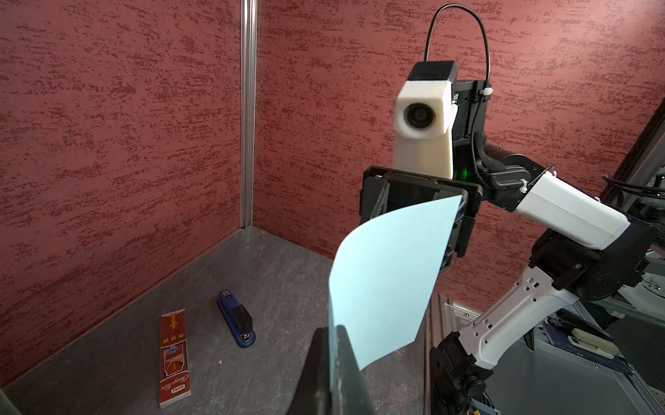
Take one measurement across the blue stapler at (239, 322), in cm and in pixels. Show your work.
True size ~ 14.8 cm
Edges: (223, 290), (251, 344)
Size in pixels = sqrt((251 - 223)**2 + (344 - 290)**2) = 61 px
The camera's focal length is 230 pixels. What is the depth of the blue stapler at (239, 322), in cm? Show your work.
Depth = focal length * true size / size in pixels = 230 * 14.8 / 61 = 55.8 cm
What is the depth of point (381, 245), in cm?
11.1
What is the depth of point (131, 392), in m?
0.431
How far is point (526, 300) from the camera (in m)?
0.383
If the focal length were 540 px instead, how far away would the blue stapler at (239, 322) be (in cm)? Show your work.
Depth = focal length * true size / size in pixels = 540 * 14.8 / 61 = 131.0 cm
